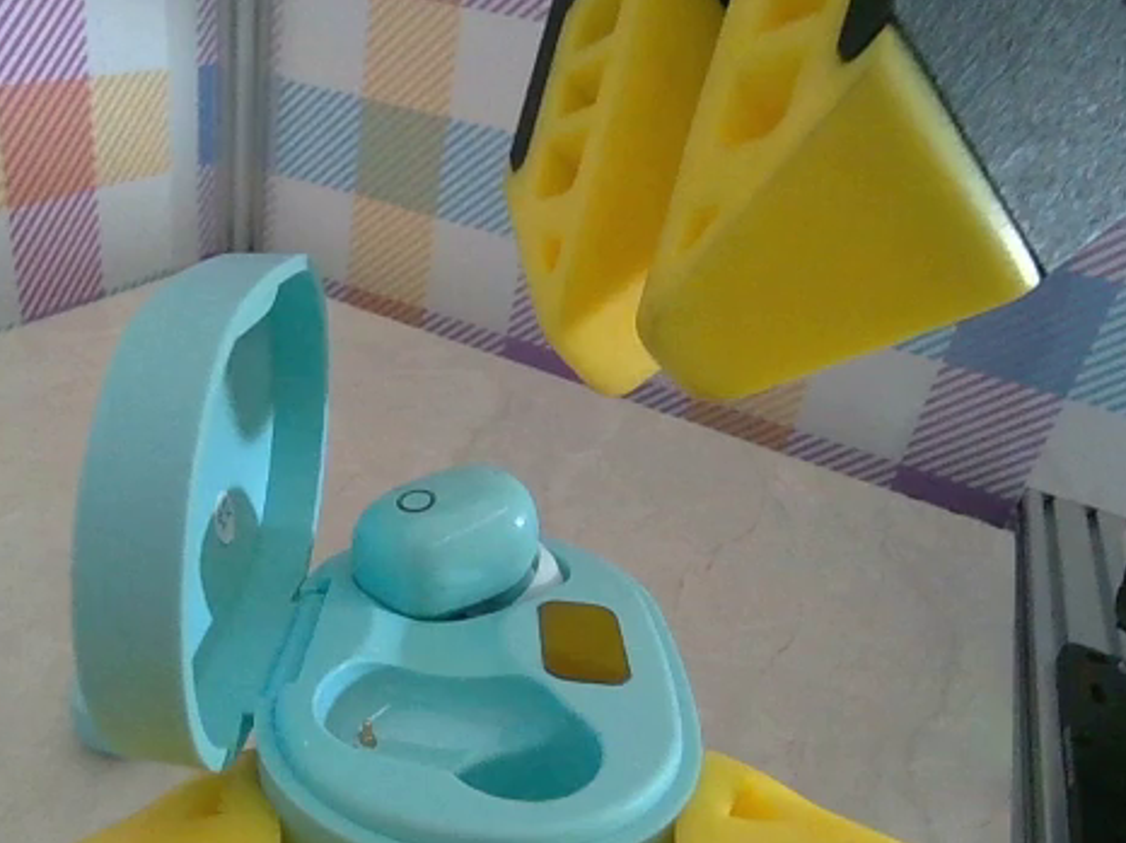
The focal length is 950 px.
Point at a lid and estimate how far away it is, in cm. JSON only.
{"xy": [177, 537], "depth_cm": 6.0}
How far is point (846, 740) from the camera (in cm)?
45.4
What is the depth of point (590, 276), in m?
0.124
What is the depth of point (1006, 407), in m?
0.704
